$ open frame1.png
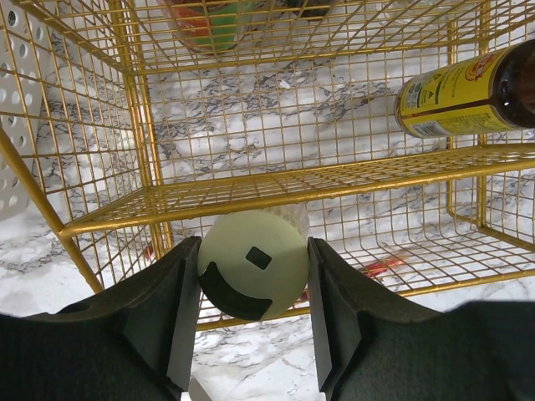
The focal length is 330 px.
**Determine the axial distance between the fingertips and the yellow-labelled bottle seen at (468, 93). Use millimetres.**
~58 mm

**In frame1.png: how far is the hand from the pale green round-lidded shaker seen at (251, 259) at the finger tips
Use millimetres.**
~25 mm

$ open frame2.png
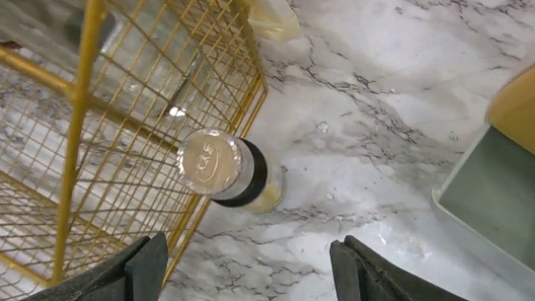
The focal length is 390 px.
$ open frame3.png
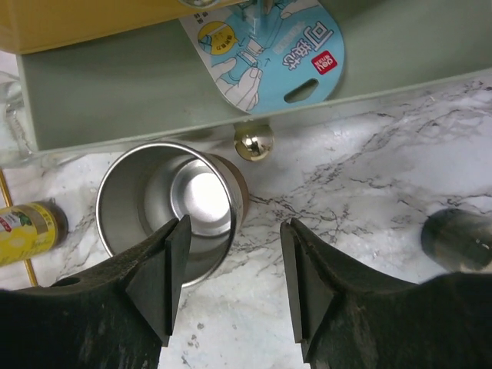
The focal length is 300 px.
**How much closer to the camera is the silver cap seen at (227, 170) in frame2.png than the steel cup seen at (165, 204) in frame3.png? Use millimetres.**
80 mm

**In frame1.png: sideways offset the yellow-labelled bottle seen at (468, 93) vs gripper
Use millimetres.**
101 mm right

